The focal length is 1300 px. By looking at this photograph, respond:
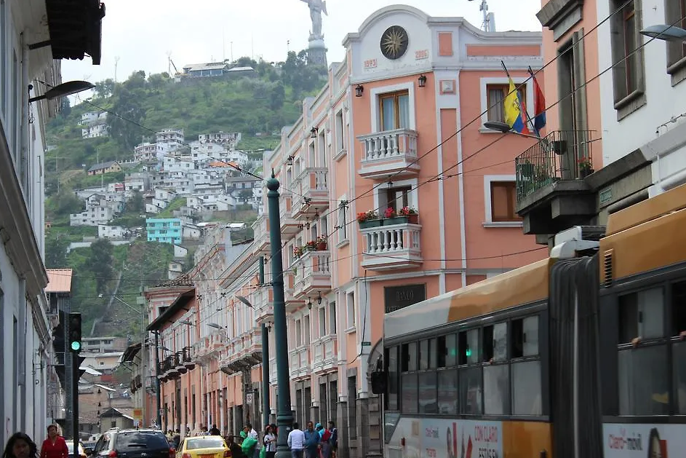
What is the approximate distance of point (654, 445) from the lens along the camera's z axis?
10031 mm

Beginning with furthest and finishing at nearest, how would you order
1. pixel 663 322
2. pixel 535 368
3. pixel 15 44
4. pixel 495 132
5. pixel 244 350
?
pixel 244 350 > pixel 495 132 > pixel 15 44 > pixel 535 368 > pixel 663 322

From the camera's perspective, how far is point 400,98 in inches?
1650

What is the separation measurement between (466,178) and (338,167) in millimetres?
5464

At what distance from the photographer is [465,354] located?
50.5ft

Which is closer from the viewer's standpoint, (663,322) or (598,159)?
(663,322)

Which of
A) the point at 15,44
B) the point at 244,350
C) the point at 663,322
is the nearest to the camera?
the point at 663,322

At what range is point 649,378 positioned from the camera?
1017cm

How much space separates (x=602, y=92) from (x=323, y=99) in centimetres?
2507

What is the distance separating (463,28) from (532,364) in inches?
1161

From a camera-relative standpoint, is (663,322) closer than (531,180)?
Yes

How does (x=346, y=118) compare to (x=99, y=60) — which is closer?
(x=99, y=60)

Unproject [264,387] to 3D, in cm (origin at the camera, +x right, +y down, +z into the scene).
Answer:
(-294, 593, 4860)

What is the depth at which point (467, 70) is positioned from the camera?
135 ft

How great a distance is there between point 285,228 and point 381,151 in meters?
12.0

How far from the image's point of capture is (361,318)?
4208 centimetres

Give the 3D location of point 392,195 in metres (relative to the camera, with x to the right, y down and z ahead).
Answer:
(1.60, -1.08, 41.97)

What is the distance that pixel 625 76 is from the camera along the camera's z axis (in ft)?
71.2

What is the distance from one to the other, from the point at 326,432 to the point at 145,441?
12.2 metres

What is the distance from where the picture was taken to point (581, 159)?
22.8 meters

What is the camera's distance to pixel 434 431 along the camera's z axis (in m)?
16.9

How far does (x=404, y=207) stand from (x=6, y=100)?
2359 cm

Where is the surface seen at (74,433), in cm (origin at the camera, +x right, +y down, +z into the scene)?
(-443, 337, 2144)
